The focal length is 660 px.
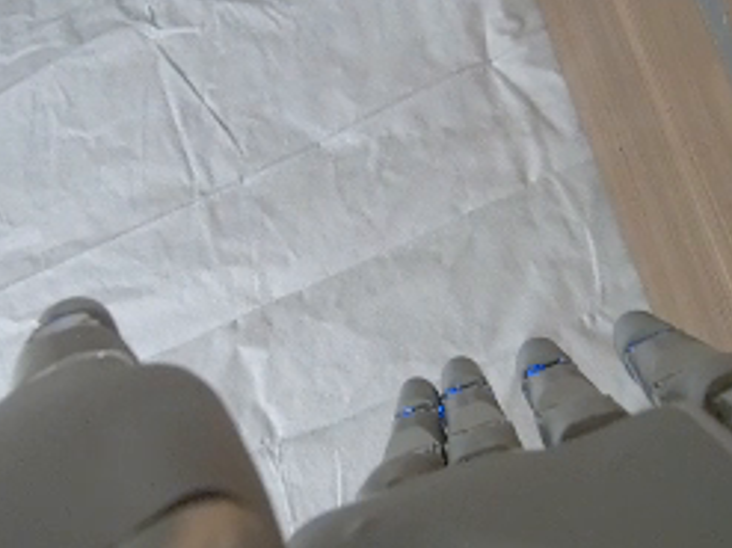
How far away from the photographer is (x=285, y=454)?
0.562 m

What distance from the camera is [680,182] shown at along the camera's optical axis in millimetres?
404

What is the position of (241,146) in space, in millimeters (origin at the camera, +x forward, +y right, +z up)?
(631, -123, 113)

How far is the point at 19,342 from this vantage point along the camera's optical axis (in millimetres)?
633

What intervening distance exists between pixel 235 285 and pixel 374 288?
5.18 inches

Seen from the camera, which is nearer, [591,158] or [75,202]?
[591,158]

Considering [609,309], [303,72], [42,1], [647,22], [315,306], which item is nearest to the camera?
[647,22]

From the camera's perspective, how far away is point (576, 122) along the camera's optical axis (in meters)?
0.579

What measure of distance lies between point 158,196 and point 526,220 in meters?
0.347

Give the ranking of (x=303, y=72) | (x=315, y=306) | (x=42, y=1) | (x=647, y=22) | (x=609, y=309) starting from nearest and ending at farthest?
(x=647, y=22)
(x=609, y=309)
(x=315, y=306)
(x=303, y=72)
(x=42, y=1)

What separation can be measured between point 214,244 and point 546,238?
0.299 metres

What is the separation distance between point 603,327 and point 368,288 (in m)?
0.192

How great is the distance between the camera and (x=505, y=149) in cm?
58.5

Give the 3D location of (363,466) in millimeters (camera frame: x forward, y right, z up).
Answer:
(548, -5, -149)

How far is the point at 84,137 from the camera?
664 mm

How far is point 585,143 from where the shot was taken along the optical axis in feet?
1.887

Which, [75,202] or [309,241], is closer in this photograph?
[309,241]

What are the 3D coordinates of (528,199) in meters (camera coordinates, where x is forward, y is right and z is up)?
(0.573, 0.136, 0.057)

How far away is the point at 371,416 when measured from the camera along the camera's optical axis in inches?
21.89

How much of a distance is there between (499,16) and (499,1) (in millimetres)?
13

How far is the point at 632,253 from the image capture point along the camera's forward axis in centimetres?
54.1

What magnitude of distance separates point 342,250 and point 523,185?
0.538 feet

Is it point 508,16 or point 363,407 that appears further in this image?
point 508,16
